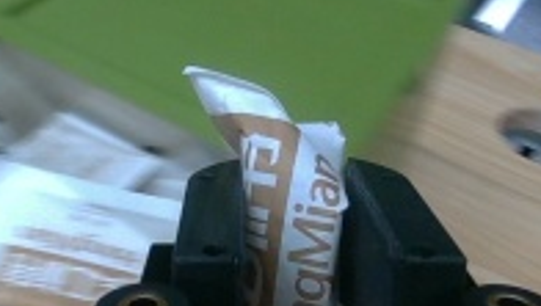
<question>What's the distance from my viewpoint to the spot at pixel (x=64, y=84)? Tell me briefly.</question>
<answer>8.6 inches or so.</answer>
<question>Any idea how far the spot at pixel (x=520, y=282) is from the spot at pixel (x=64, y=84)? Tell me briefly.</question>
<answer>Around 9.0 inches, point to point.</answer>
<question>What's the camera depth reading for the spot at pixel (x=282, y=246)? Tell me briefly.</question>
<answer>That's 3.7 inches.</answer>
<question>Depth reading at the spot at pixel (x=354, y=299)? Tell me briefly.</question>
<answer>3.6 inches from the camera.</answer>
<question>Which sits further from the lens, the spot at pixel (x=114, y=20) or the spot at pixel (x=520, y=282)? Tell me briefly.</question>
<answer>The more distant is the spot at pixel (x=520, y=282).</answer>
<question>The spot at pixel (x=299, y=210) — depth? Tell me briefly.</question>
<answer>Its depth is about 3.7 inches.</answer>
